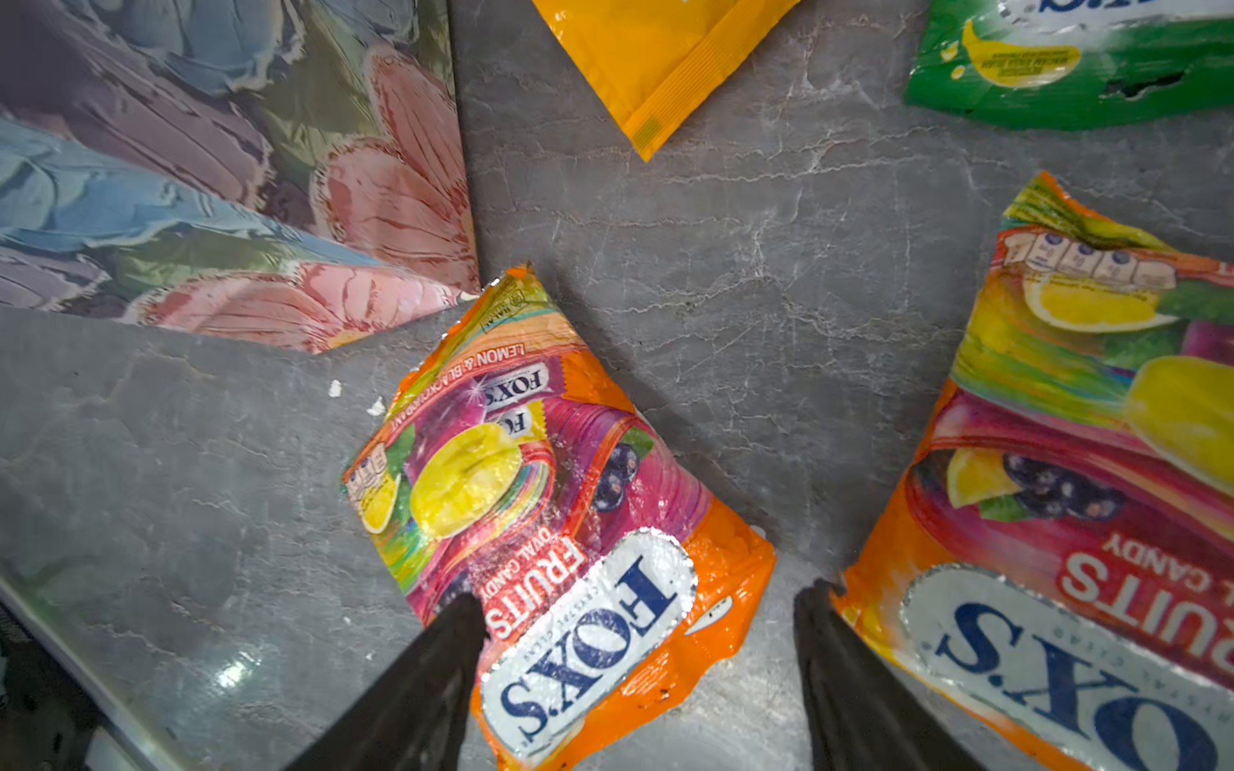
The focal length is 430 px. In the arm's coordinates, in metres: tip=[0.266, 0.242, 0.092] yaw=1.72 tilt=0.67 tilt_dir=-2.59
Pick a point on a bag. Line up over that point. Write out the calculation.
Bag: at (520, 493)
Spot straight below the gripper: (673, 565)
Offset right in the picture ≈ -0.053 m
Offset up in the picture ≈ 0.020 m
Picture right, in the arm's axes = (cos(yaw), sin(yaw)) = (cos(1.72), sin(1.72)) = (-0.149, 0.989)
Picture up, in the arm's axes = (-sin(yaw), cos(yaw)) = (-0.989, -0.149)
Move = offset right · picture right + offset up · picture up = -0.053 · (-0.149, 0.989) + 0.020 · (-0.989, -0.149) = (-0.012, -0.055) m
Goal = tip + move = (0.266, 0.242) + (-0.012, -0.055) = (0.254, 0.187) m
Length of the move = √((-0.012)² + (-0.055)²) = 0.056 m
Lined up to begin with (within 0.02 m)? 0.056 ≥ 0.02, so no
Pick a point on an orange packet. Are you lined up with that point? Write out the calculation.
Orange packet: at (653, 52)
Spot straight below the gripper: (673, 565)
Offset right in the picture ≈ -0.004 m
Offset up in the picture ≈ 0.163 m
Picture right, in the arm's axes = (cos(yaw), sin(yaw)) = (cos(1.72), sin(1.72)) = (-0.149, 0.989)
Picture up, in the arm's axes = (-sin(yaw), cos(yaw)) = (-0.989, -0.149)
Move = offset right · picture right + offset up · picture up = -0.004 · (-0.149, 0.989) + 0.163 · (-0.989, -0.149) = (-0.161, -0.028) m
Goal = tip + move = (0.266, 0.242) + (-0.161, -0.028) = (0.105, 0.214) m
Length of the move = √((-0.161)² + (-0.028)²) = 0.163 m
Lined up (within 0.02 m)? 0.163 ≥ 0.02, so no
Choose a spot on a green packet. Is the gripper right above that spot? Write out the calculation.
Green packet: at (1017, 62)
Spot straight below the gripper: (673, 565)
Offset right in the picture ≈ 0.113 m
Offset up in the picture ≈ 0.153 m
Picture right, in the arm's axes = (cos(yaw), sin(yaw)) = (cos(1.72), sin(1.72)) = (-0.149, 0.989)
Picture up, in the arm's axes = (-sin(yaw), cos(yaw)) = (-0.989, -0.149)
Move = offset right · picture right + offset up · picture up = 0.113 · (-0.149, 0.989) + 0.153 · (-0.989, -0.149) = (-0.168, 0.089) m
Goal = tip + move = (0.266, 0.242) + (-0.168, 0.089) = (0.098, 0.331) m
Length of the move = √((-0.168)² + 0.089²) = 0.190 m
Lined up (within 0.02 m)? 0.190 ≥ 0.02, so no
